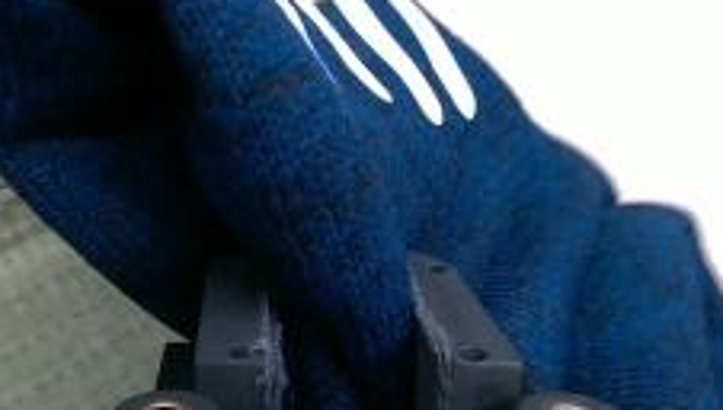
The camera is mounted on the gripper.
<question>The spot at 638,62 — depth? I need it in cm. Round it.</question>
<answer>57 cm</answer>
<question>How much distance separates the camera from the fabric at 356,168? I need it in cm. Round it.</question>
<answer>9 cm</answer>
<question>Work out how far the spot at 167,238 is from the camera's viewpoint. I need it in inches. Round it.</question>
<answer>4 in</answer>
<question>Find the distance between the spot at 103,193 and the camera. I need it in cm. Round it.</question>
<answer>10 cm</answer>
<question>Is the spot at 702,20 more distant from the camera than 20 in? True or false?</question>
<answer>true</answer>
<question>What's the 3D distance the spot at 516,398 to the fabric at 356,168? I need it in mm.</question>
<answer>33 mm</answer>
